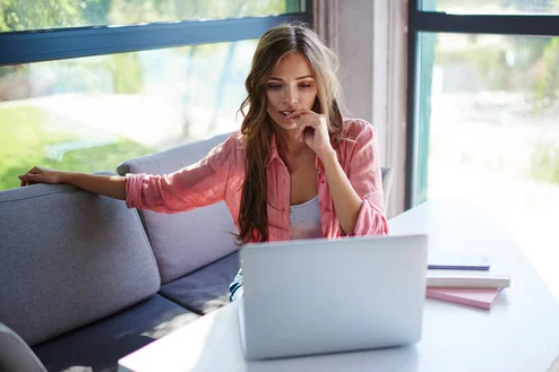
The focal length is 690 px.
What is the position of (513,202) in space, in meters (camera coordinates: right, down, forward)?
(1.08, 0.08, 3.15)

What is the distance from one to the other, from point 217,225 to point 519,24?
151 cm

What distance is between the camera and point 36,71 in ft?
7.78

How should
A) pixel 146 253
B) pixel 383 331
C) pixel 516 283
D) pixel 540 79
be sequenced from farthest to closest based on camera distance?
pixel 540 79 > pixel 146 253 > pixel 516 283 > pixel 383 331

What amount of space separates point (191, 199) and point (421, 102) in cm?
159

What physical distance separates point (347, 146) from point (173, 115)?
110 cm

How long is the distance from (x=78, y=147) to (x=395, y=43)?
5.04ft

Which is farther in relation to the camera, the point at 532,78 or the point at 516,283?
the point at 532,78

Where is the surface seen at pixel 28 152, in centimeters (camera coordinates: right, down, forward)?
(-87, -12, 242)

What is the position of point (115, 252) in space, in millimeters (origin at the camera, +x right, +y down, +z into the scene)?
(-512, 209, 2178)

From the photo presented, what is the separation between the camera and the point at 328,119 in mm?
2030

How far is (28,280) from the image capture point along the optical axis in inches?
77.1

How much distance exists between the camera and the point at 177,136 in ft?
9.66

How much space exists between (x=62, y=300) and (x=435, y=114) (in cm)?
201

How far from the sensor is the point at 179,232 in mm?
2399

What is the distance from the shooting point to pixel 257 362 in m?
1.31

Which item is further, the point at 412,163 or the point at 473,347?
the point at 412,163

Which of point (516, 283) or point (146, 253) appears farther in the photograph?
point (146, 253)

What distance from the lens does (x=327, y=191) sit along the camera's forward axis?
1971mm

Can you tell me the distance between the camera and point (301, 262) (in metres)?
1.21

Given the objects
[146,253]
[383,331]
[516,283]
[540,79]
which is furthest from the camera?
[540,79]

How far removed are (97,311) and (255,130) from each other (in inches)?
28.8

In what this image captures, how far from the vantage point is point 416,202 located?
3.42 m
